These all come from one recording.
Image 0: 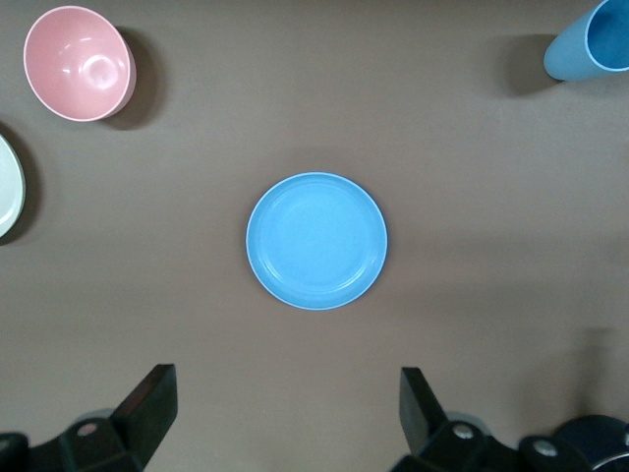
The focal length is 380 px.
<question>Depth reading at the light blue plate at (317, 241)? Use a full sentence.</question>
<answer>The range from the camera to the light blue plate at (317, 241) is 21.9 inches.</answer>
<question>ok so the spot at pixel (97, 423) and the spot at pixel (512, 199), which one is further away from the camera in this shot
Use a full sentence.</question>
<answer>Comparing the spot at pixel (512, 199) and the spot at pixel (97, 423), the more distant object is the spot at pixel (512, 199).</answer>
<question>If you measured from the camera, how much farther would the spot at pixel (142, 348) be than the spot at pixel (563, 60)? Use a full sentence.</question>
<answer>The spot at pixel (142, 348) is more remote from the camera than the spot at pixel (563, 60) by 5.9 inches.</answer>
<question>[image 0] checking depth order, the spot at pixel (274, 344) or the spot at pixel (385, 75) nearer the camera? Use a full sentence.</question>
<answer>Of the spot at pixel (385, 75) and the spot at pixel (274, 344), the one nearer the lens is the spot at pixel (385, 75).</answer>
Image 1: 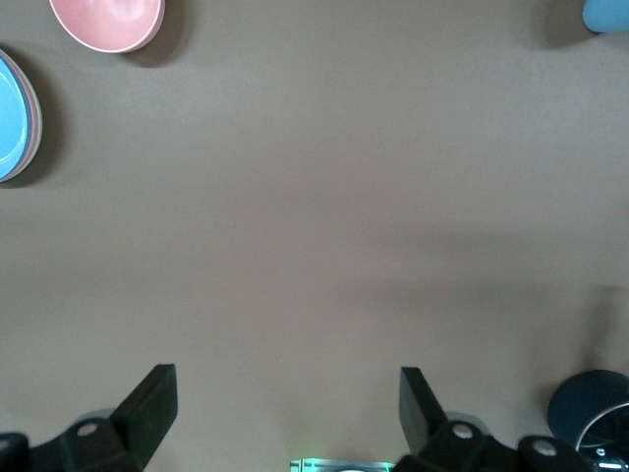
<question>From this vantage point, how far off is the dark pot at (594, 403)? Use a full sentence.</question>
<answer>The camera sees the dark pot at (594, 403) at a depth of 21.8 inches.</answer>
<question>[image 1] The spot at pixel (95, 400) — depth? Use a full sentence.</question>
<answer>As far as I can tell, the spot at pixel (95, 400) is 25.7 inches from the camera.</answer>
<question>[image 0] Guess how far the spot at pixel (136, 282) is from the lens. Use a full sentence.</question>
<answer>Relative to the camera, the spot at pixel (136, 282) sits at a depth of 22.9 inches.</answer>
